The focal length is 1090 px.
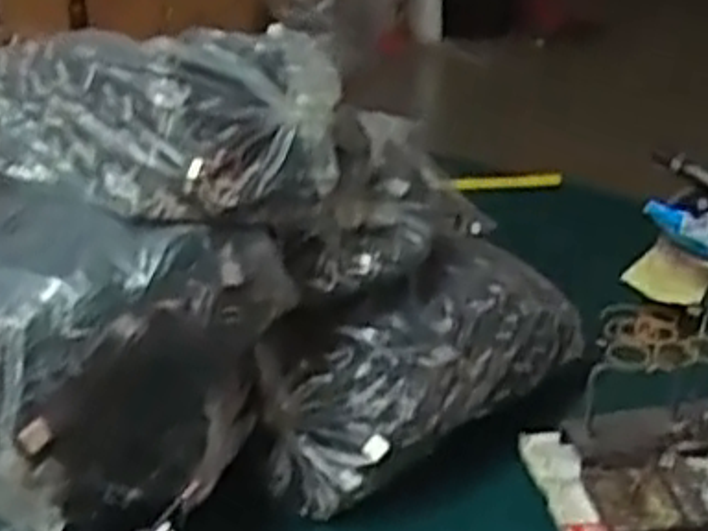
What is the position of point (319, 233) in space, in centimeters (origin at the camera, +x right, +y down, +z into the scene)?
(-2.0, -1.9, 65.3)

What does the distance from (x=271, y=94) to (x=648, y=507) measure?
32.3 centimetres

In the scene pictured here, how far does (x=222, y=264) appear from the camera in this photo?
58.9 cm

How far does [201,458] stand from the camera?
2.098 feet

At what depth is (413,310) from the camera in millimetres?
682

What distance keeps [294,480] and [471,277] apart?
171 millimetres

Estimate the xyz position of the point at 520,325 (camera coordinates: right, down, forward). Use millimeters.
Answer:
(108, 39, 710)

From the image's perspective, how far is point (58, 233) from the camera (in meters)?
0.569

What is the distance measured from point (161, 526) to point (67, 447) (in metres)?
0.063

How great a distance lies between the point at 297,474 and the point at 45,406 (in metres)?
0.175

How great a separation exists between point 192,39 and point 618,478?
1.181 ft

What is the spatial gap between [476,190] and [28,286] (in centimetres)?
55.6

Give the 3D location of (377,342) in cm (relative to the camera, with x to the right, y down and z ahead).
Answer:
(1.4, 4.5, 64.4)

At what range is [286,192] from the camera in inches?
23.85

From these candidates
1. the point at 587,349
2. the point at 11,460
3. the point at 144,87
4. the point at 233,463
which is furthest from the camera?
the point at 587,349

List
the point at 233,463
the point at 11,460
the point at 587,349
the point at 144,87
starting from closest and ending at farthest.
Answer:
the point at 11,460, the point at 144,87, the point at 233,463, the point at 587,349

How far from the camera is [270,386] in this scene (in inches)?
26.10

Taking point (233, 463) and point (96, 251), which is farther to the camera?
point (233, 463)

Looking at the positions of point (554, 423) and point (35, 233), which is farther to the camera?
point (554, 423)

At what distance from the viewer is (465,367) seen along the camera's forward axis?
66.6 centimetres

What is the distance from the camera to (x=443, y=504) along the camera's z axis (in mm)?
660

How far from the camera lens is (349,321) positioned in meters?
0.688

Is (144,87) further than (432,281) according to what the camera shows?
No
